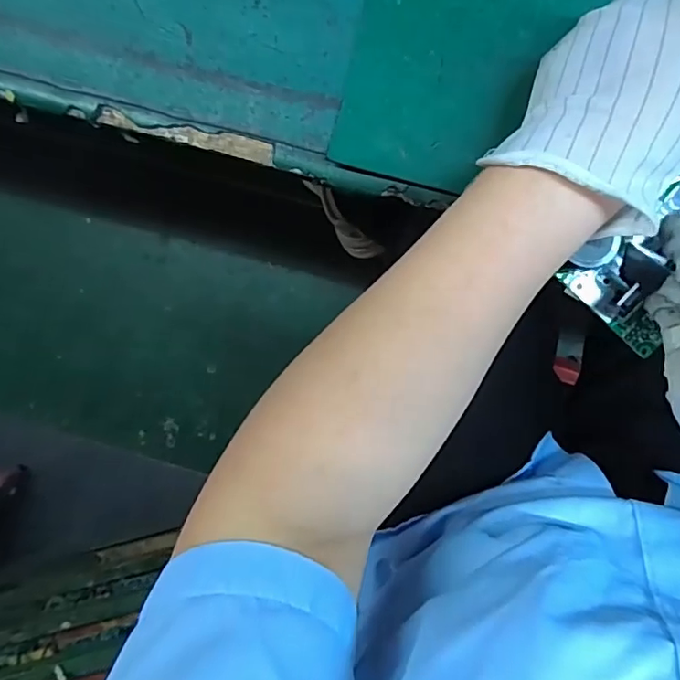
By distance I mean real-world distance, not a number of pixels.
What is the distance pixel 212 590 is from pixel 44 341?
112.3 centimetres

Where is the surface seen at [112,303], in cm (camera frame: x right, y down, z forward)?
(-47.1, -9.1, 118.5)

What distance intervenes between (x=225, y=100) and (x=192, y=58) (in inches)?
1.36

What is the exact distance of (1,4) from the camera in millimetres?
327

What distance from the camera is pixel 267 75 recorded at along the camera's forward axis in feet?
1.01

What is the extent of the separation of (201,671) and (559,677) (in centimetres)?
12.6

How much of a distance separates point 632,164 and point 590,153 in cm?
1.7

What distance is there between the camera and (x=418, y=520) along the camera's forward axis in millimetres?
380

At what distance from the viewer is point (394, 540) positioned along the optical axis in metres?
0.38

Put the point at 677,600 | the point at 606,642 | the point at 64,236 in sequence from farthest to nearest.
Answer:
the point at 64,236, the point at 677,600, the point at 606,642

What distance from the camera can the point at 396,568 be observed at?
372mm

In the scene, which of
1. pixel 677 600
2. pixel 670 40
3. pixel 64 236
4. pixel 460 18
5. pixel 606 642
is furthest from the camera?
pixel 64 236

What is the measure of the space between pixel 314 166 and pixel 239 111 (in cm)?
5.7

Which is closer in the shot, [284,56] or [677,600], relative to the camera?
[677,600]

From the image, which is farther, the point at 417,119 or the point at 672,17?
the point at 417,119

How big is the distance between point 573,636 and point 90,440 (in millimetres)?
1161

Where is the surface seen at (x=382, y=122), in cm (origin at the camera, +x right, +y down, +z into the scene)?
(2.6, -12.8, 29.3)

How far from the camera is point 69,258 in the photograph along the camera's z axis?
3.807 ft

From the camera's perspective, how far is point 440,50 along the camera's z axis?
11.27 inches

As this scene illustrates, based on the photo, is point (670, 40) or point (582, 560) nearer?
point (670, 40)

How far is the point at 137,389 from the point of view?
47.25 inches

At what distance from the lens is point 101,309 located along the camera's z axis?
46.77 inches

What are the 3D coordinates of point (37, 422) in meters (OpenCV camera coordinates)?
(-0.612, 0.152, 1.209)
